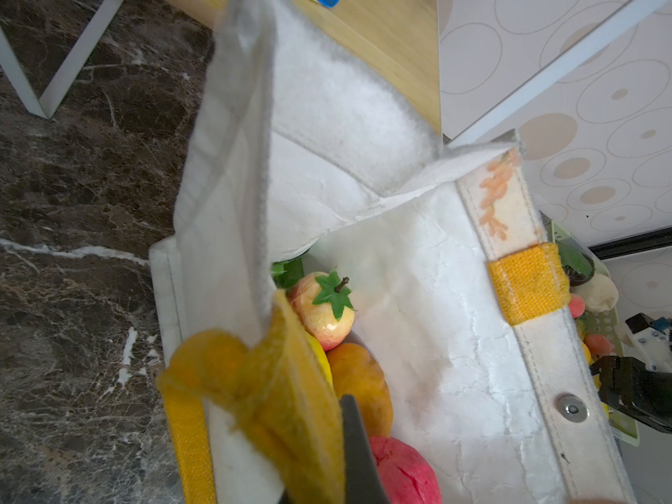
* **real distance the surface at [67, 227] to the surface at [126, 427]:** 152 mm
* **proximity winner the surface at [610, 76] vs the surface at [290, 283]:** The surface at [290, 283]
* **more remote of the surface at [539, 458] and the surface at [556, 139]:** The surface at [556, 139]
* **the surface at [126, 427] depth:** 206 mm
